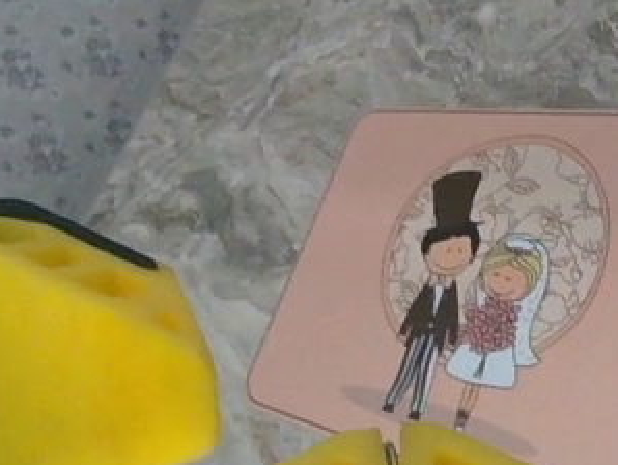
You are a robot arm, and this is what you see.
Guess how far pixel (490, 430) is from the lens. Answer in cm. 33.3 centimeters.
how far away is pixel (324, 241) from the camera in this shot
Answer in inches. 17.4 inches.
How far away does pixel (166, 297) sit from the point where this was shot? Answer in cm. 13.7 centimeters.
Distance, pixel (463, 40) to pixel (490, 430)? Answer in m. 0.323 meters.
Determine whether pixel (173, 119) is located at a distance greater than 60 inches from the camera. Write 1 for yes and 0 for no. 0
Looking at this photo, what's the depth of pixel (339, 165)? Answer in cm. 46.2 centimeters.
